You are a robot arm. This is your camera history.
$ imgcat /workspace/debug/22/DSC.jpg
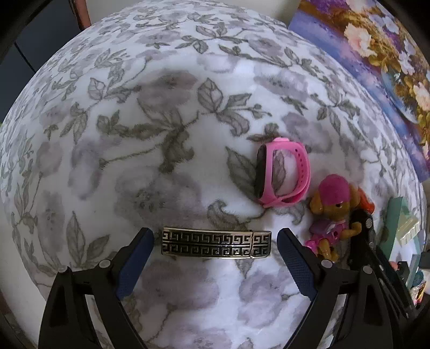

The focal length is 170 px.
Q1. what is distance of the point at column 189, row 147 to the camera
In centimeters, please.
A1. 13.7 centimetres.

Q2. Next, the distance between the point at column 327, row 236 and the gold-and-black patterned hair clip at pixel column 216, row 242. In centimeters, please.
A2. 9.5 centimetres.

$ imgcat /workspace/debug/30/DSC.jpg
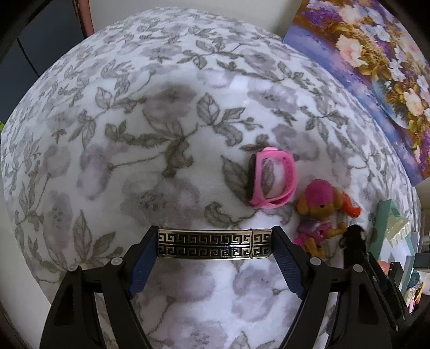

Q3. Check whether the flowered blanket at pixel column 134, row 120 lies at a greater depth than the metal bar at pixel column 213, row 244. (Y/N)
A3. Y.

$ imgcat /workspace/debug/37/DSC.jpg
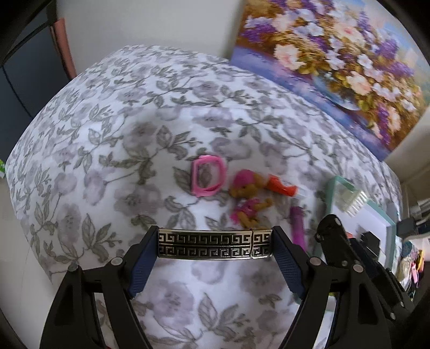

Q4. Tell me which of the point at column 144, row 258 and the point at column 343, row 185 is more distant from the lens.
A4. The point at column 343, row 185.

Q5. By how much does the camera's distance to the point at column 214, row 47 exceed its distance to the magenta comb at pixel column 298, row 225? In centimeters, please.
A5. 17.9 centimetres.

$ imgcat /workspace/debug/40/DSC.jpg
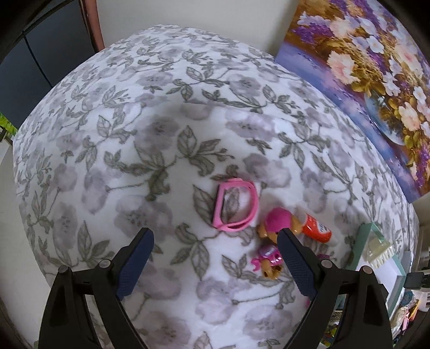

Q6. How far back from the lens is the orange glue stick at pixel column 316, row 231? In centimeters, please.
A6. 16.8 centimetres.

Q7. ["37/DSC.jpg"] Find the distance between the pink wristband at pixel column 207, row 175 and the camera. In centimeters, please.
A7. 24.6 centimetres.

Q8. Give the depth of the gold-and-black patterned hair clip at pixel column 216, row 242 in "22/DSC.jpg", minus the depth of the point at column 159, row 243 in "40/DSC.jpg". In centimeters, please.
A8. -5.5 centimetres.

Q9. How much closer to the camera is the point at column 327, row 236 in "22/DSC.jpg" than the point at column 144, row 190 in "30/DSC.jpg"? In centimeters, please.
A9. 3.3 centimetres.

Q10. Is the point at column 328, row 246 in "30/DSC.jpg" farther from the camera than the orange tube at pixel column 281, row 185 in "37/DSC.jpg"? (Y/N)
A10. N.

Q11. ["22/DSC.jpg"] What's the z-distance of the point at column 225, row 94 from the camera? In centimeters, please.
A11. 15.3 centimetres.

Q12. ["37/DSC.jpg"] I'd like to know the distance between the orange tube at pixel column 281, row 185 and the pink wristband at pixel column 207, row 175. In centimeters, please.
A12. 11.2 centimetres.

